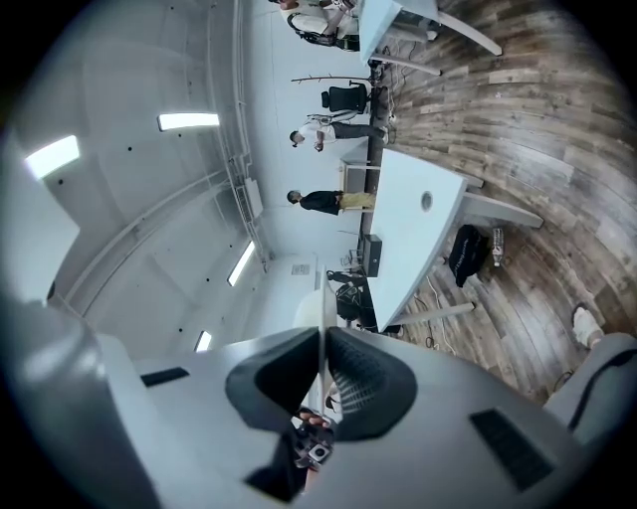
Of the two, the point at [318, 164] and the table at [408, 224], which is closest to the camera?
Should be the table at [408, 224].
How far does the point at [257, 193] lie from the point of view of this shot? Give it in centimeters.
335.5 centimeters from the camera.
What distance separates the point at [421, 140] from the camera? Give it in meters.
It's roughly 1.206 meters from the lens.
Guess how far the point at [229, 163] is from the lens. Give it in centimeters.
Roughly 240.2 centimeters.
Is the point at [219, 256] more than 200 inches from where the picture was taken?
no
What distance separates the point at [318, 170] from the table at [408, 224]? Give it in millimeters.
That's roughly 3312 millimeters.
